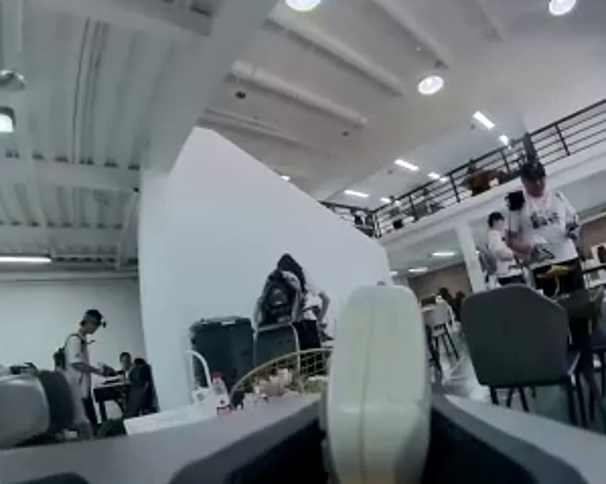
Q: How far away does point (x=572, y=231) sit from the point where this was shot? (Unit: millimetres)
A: 1593
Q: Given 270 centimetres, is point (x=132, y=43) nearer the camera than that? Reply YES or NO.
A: YES
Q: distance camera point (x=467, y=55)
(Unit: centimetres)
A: 521.0
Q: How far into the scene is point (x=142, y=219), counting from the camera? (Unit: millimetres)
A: 2637
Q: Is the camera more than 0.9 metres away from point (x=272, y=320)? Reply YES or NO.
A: YES
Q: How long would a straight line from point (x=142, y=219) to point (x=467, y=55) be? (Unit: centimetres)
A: 652.3
